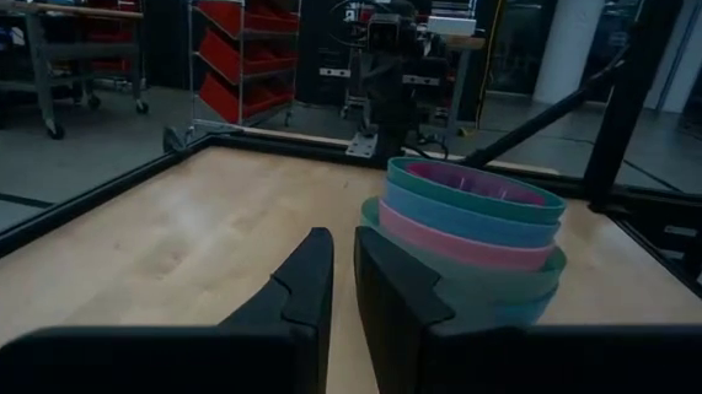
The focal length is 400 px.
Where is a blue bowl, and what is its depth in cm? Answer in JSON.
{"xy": [478, 227], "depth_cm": 28.3}
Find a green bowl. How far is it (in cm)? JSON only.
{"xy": [528, 214], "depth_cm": 28.5}
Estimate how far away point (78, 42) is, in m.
3.639
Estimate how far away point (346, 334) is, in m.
0.342
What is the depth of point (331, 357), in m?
0.317
